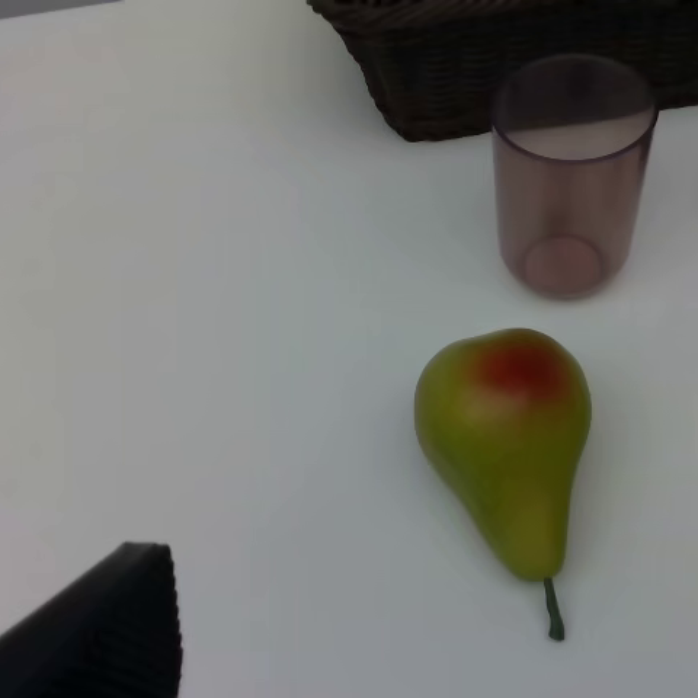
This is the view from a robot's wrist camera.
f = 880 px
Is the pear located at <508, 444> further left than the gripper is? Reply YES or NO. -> NO
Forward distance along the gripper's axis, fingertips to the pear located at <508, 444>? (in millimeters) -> 191 mm from the fingertips.
